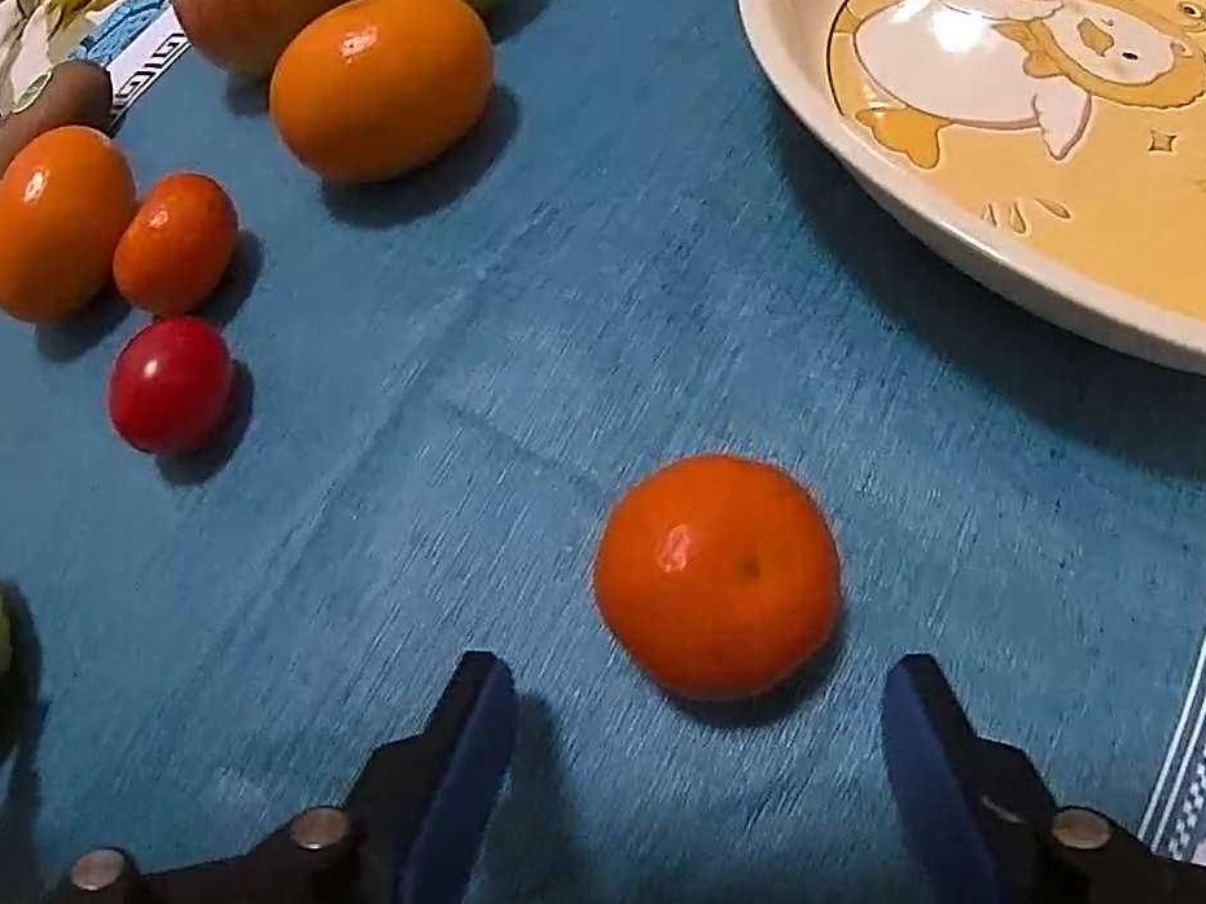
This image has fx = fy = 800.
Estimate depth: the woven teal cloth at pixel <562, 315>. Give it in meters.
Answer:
0.162
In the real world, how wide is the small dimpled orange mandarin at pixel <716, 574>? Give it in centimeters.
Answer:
3.5
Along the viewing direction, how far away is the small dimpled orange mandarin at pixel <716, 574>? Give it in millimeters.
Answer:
108
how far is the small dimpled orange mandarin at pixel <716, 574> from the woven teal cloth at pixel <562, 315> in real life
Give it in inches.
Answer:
3.1
